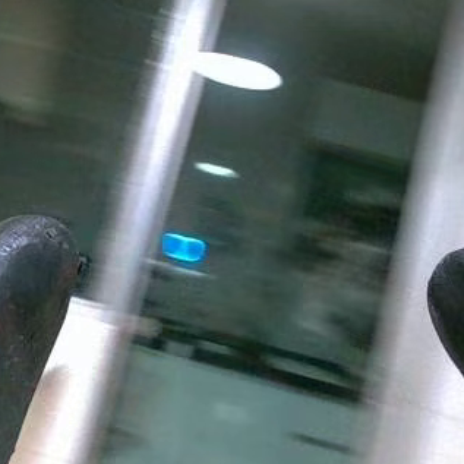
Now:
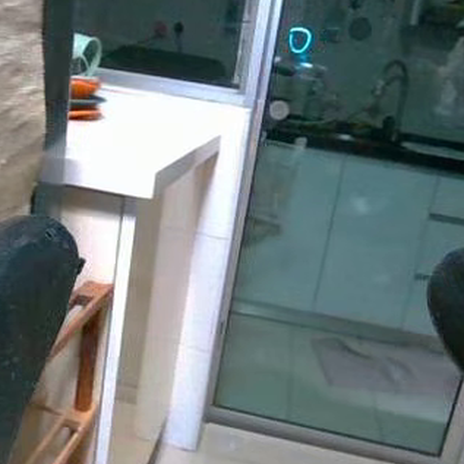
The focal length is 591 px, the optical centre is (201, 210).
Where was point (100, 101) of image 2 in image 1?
out of view
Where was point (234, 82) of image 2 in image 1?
[102, 282]
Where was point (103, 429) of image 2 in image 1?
out of view
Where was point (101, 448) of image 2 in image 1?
out of view
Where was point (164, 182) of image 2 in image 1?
out of view
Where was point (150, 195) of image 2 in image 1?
out of view
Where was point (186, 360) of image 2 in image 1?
out of view
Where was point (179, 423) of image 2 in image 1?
out of view
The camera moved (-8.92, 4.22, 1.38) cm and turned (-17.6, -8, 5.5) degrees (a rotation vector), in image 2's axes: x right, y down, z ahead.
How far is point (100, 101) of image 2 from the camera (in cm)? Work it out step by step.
Same point in image 1: out of view, so can't triangulate
Depth ≈ 106.6 cm
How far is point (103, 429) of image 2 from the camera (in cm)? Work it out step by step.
Same point in image 1: out of view, so can't triangulate
Depth ≈ 79.8 cm
